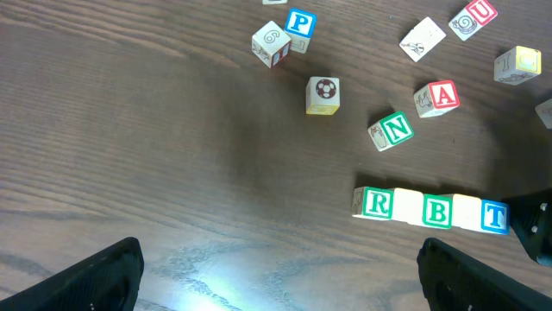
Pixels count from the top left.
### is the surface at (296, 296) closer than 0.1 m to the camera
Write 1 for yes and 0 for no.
0

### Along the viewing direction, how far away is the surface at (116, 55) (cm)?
30.3 cm.

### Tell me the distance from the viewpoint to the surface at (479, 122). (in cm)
32.5 cm.

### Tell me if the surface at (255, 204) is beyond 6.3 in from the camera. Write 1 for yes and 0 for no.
1

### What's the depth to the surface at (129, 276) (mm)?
90 mm.

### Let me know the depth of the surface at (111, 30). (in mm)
308 mm.

